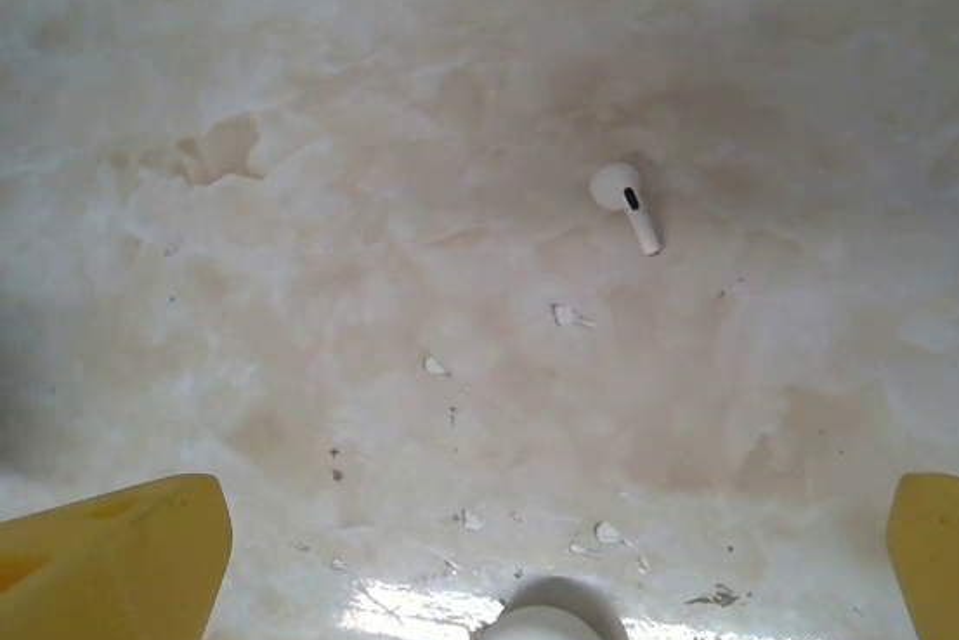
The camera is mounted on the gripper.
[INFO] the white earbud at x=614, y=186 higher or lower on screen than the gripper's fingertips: higher
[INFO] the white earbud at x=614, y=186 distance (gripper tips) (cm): 14.3
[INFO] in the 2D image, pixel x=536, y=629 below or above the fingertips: below
